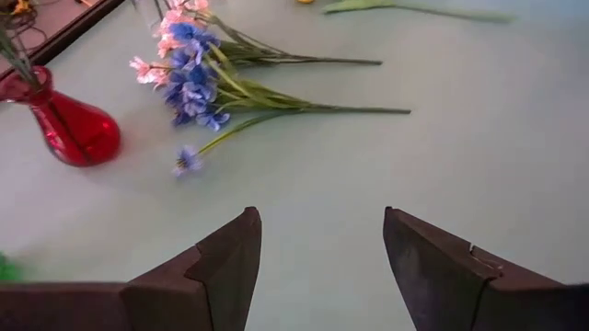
- If an outpainting tool extended the scene outward past the blue flower seen at x=189, y=162, away from the red vase seen at x=80, y=131, which border would grow, right or left?
- right
- A crop window is centered on the red vase seen at x=80, y=131. To re-center it on the blue flower seen at x=189, y=162, which way should it slide, left or right?
- right
